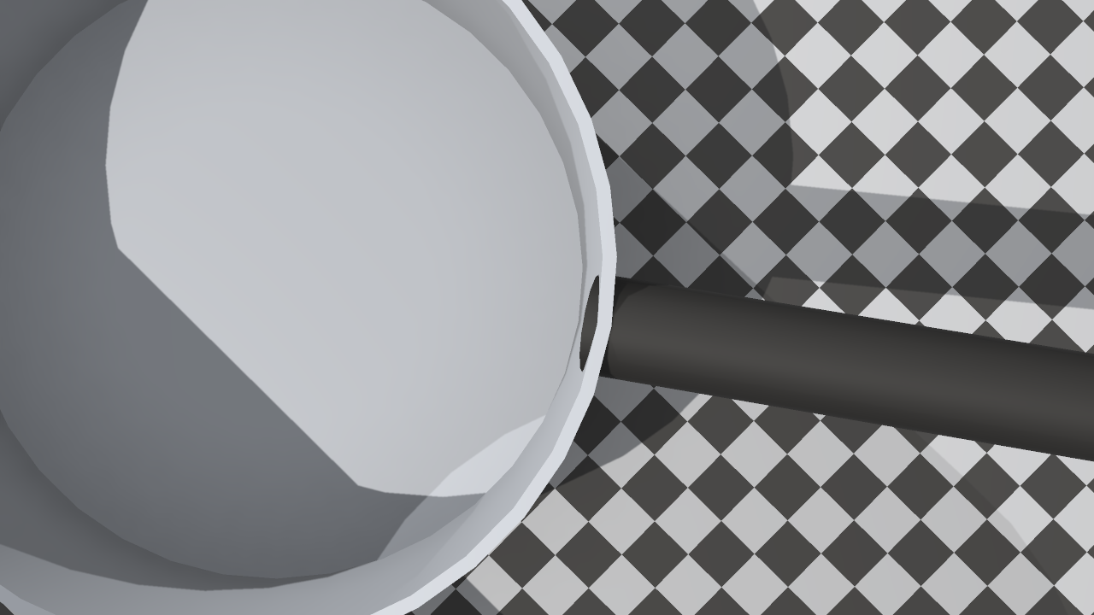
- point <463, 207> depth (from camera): 49.8 centimeters
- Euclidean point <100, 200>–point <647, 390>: 15.0 centimeters
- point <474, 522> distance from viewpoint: 45.5 centimeters
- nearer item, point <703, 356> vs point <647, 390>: Point <703, 356>
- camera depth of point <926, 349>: 39.7 centimeters
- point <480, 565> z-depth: 50.2 centimeters
